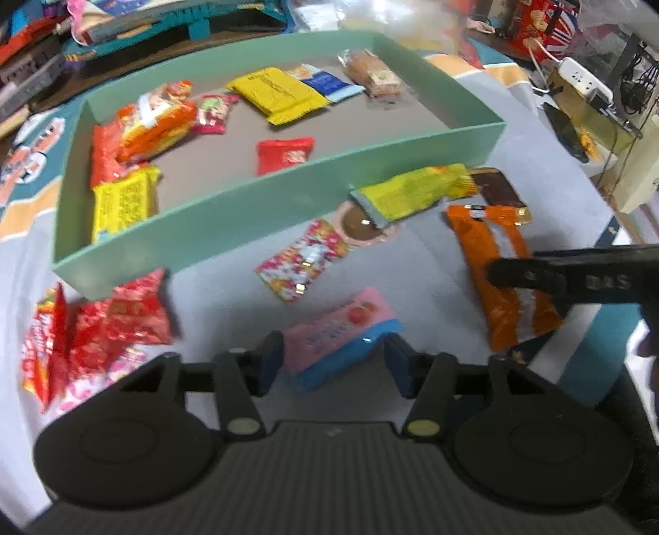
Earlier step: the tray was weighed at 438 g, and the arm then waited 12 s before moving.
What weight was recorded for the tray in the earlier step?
438 g

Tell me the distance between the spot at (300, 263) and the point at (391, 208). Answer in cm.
Approximately 7.2 centimetres.

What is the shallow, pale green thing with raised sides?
A tray

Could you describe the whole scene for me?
A black gripper hovers over a table covered with a light grey patterned cloth, where wrapped sweets and snacks are scattered about. Some of the snacks sit inside a shallow green tray, and another black robotic part reaches in from the right. Cables, a white power strip and other clutter fill the background.

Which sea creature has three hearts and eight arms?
An octopus

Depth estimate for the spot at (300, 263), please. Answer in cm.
Approximately 20.4 centimetres.

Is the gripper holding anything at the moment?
It doesn't seem to be gripping anything; a pink and blue packet lies on the table just beyond its open jaws.

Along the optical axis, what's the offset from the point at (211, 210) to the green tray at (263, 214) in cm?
Approximately 2.7 centimetres.

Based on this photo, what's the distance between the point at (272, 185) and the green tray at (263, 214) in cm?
Approximately 2.4 centimetres.

